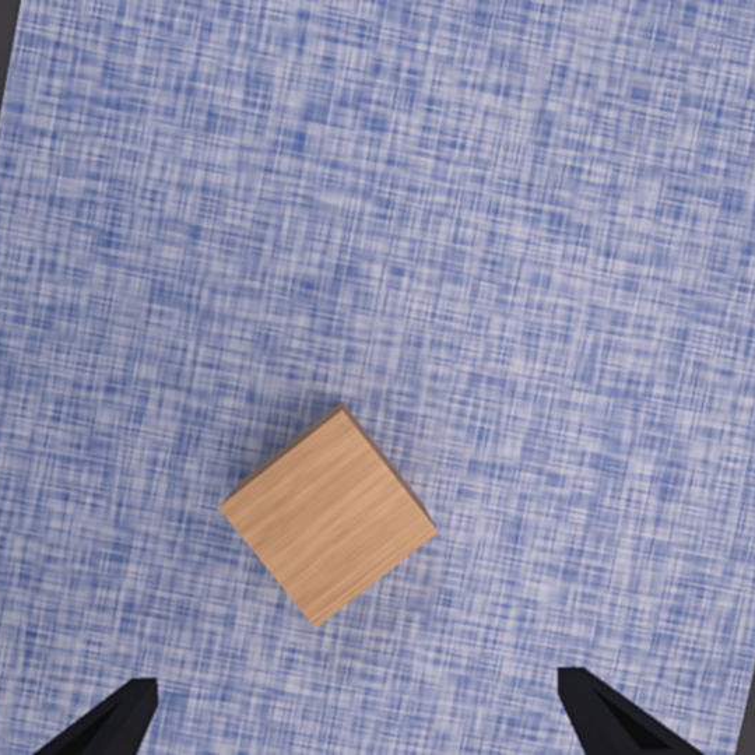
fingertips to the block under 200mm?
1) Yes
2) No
1)
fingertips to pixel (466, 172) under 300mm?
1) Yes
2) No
1)
